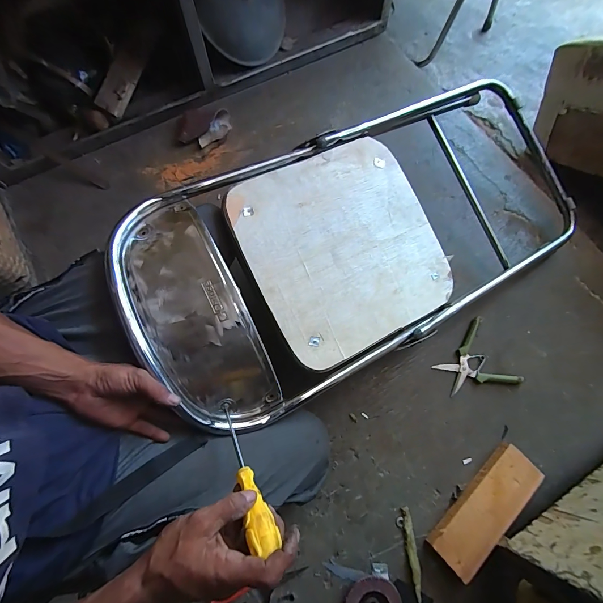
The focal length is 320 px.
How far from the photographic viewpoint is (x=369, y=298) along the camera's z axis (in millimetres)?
592

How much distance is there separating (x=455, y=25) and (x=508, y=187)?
3.288ft

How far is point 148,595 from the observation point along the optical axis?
286 millimetres

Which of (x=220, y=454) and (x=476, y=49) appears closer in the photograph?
(x=220, y=454)

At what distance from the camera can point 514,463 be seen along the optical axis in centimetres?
58.9

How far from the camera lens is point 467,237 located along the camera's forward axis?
79.0cm

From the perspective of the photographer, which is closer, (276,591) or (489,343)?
(276,591)

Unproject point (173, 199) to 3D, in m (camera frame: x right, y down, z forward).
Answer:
(-0.214, -0.171, 0.531)

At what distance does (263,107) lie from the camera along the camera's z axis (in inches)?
36.09

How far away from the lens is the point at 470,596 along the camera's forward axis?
0.539 meters

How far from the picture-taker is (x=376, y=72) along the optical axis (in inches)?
40.04

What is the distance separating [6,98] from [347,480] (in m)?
1.096

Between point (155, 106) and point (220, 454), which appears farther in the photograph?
point (155, 106)

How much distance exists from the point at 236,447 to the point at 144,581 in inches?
7.63

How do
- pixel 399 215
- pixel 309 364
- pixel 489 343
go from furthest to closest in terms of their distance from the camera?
pixel 489 343, pixel 399 215, pixel 309 364

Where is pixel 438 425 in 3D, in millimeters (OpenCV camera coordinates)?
(278, 251, 641)

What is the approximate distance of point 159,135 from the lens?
0.870 meters

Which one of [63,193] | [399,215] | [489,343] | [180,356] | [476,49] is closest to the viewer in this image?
[180,356]

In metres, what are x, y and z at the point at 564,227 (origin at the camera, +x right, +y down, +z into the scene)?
(0.627, -0.176, 0.754)

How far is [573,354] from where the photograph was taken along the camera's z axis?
0.677 meters

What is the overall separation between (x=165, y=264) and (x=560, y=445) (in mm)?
798

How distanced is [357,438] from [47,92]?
106.9 cm

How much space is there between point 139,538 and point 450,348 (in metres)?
0.628
